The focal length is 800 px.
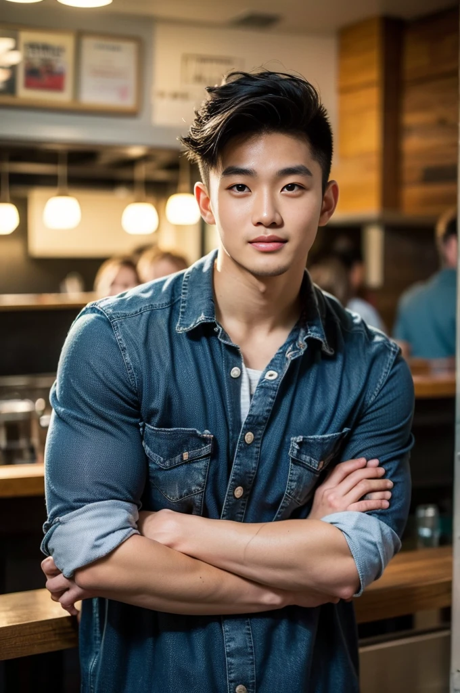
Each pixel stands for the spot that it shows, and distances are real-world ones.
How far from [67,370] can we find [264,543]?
15.7 inches

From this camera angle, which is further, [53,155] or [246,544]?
[53,155]

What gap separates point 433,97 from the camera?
17.5 ft

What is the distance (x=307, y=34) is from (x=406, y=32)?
2.21ft

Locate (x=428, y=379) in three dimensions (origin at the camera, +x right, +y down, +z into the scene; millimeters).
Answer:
(645, 109, 2604)

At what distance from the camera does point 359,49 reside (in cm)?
553

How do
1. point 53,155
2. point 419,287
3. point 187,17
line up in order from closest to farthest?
point 419,287 < point 187,17 < point 53,155

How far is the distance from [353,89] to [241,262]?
15.6ft

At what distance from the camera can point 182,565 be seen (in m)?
1.20

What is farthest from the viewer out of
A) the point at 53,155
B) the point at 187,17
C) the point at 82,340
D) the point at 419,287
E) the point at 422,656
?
the point at 53,155

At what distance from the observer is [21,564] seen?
1782 millimetres

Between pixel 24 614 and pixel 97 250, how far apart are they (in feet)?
27.3

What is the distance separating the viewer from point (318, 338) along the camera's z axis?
135cm

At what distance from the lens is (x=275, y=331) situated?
1.36 metres

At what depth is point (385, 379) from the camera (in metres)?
1.36

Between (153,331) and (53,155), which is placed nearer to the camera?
(153,331)

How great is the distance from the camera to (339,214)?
562 cm

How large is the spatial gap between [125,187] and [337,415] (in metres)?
7.94

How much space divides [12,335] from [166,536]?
12.9 ft

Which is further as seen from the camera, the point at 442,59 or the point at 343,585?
the point at 442,59

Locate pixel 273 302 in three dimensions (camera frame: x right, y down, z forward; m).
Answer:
(0.07, -0.07, 1.32)

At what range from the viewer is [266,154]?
1223 millimetres

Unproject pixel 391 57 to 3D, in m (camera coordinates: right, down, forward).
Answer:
(1.10, -1.97, 5.47)
